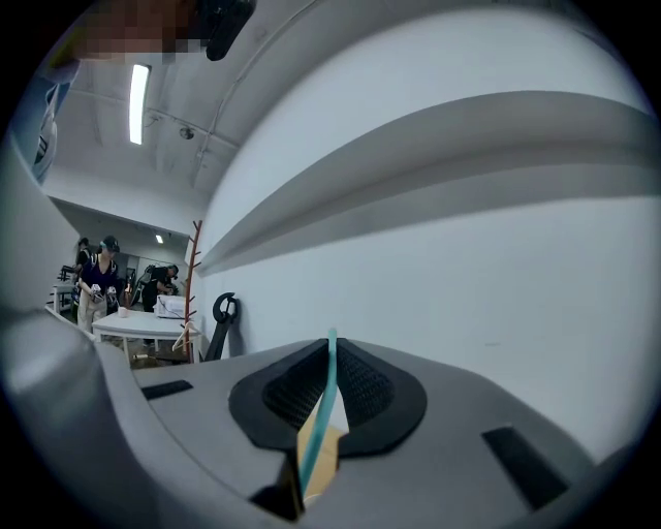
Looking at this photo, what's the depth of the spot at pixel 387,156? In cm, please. Approximately 32 cm.
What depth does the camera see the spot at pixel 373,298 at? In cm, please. Depth: 37 cm.
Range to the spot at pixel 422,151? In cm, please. 29 cm or so.
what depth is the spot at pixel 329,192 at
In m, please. About 0.48 m from the camera.
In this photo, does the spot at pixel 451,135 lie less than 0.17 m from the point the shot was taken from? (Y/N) N
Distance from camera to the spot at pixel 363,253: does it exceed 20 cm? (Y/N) Y
